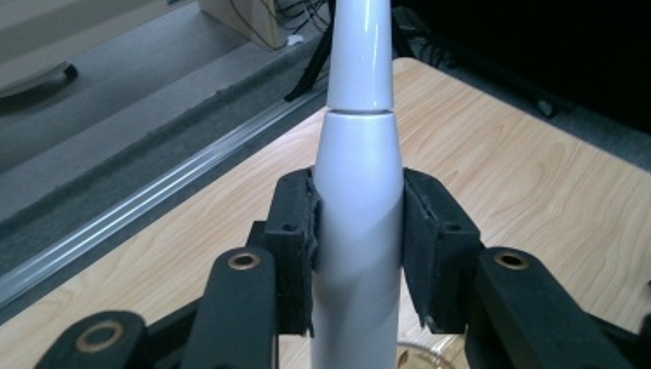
- How much distance separates the camera from the spot at pixel (559, 296)? Reply in plain English.
- Depth: 0.062 meters.
- What is the depth value of the spot at pixel (138, 303)? Reply in plain English.
- Maybe 0.336 meters.
- Camera distance of the spot at pixel (547, 157)? Reply in plain English.
- That's 0.421 meters.
